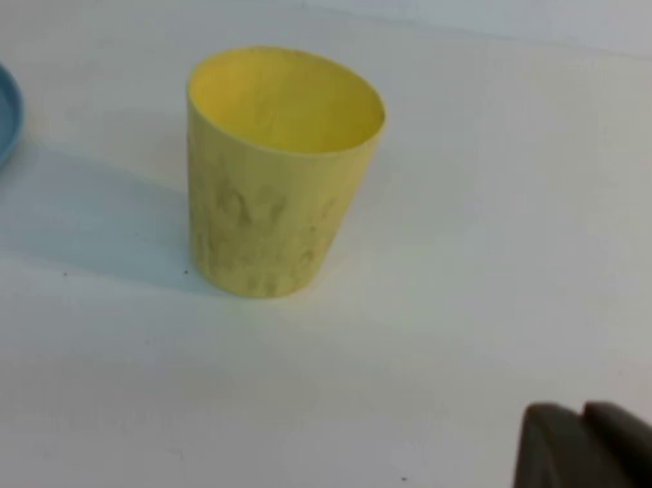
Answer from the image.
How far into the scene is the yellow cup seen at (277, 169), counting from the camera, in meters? 0.272 meters
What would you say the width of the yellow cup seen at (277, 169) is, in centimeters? 6.8 centimeters
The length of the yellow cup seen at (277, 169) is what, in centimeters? 10.4 centimeters
